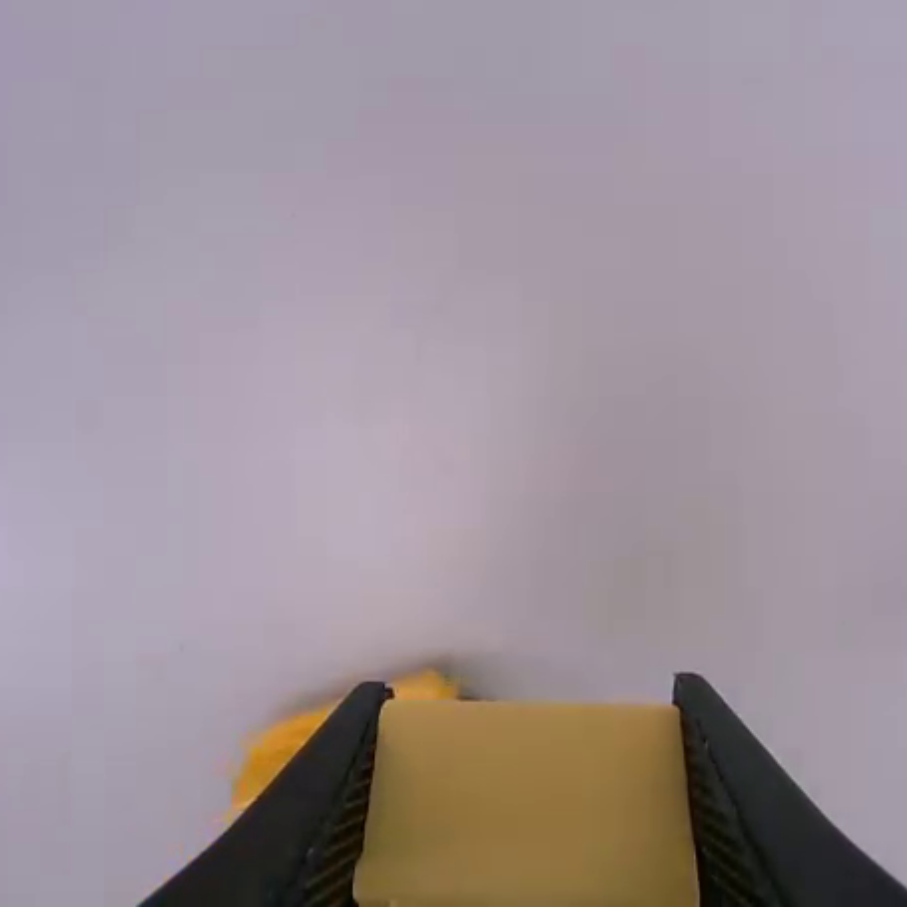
<question>i need the depth for the pale yellow block seen at [507, 802]
[1] 9 mm
[2] 18 mm
[3] 37 mm
[4] 77 mm</question>
<answer>[4] 77 mm</answer>
<question>Give the horizontal offset in the image from the fingertips to the pale yellow block seen at [507, 802]. A rough figure will do.</question>
<answer>2 mm left</answer>
